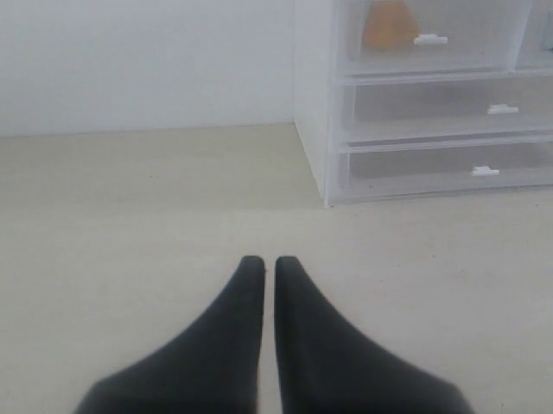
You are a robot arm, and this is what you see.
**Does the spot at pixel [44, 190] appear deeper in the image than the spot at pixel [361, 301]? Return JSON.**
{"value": true}

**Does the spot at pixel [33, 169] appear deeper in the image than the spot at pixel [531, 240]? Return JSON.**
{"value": true}

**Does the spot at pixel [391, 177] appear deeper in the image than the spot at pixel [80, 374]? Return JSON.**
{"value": true}

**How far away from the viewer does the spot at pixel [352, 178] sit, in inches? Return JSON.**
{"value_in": 18.6}

